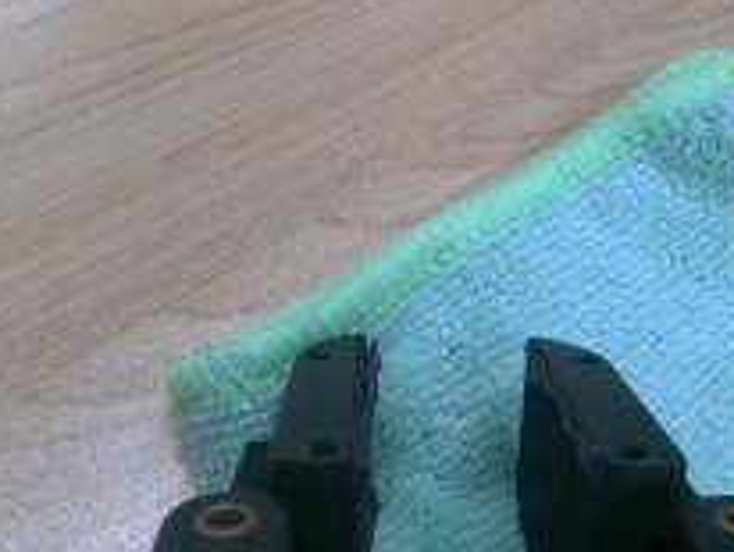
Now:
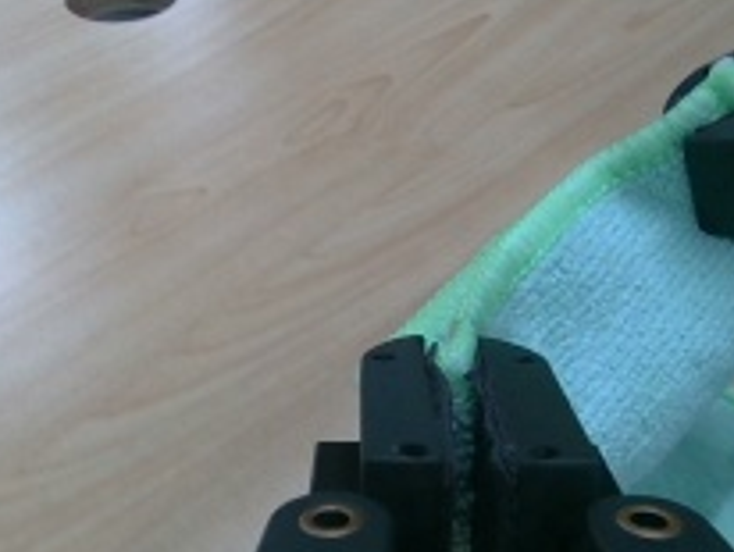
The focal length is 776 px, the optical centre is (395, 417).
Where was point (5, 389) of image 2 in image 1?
[14, 220]
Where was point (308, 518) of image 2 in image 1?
on the gripper
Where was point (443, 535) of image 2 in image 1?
on the gripper
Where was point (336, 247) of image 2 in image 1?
[589, 86]
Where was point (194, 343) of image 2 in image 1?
[351, 208]
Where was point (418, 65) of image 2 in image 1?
out of view
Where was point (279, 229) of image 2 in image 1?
[501, 28]
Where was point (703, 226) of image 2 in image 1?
moved
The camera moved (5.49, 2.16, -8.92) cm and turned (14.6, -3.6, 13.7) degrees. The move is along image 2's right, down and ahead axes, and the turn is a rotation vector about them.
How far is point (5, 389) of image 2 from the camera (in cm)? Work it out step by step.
In image 1: (14, 220)
Lens distortion: small
With the camera's turn undone = (14, 220) rotated by (-14.6, 3.6, -13.7) degrees = (67, 508)
Shift in y = 508 − 389 = 119 px
Pixels from centre = 508 − 417 = 91 px
Depth = (focal length × move down − pixels from centre × move ahead) / shift = (776 × 2.16 − 91 × (-8.92)) / 119 = (1676.16 − (-811.72)) / 119 = 2487.88 / 119 = 20.9 cm
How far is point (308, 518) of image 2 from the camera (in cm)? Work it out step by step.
In image 1: it moves with the camera, so can't triangulate
Depth by eye ≈ 7.4 cm
